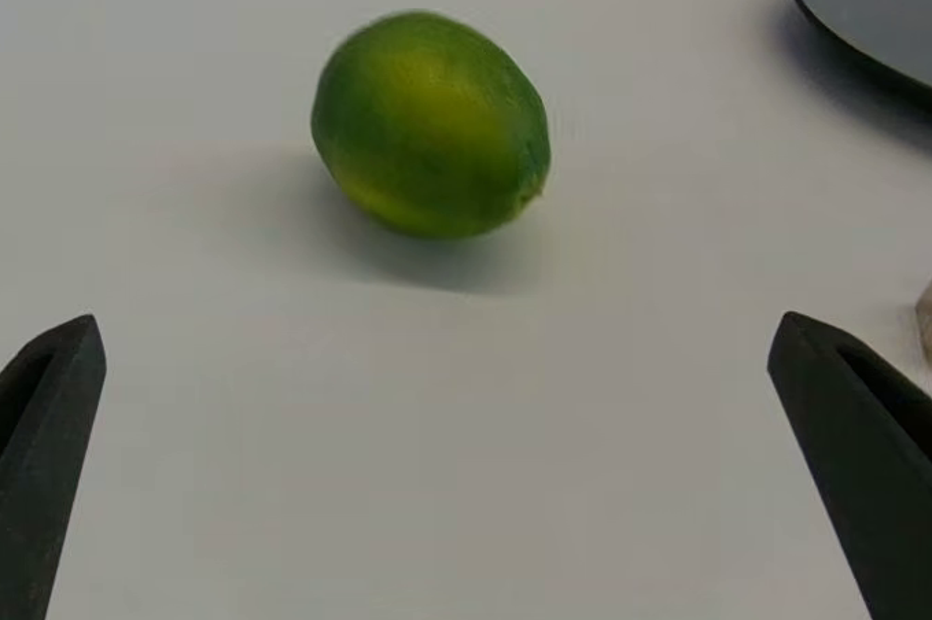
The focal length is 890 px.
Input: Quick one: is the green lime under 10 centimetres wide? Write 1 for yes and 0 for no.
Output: 1
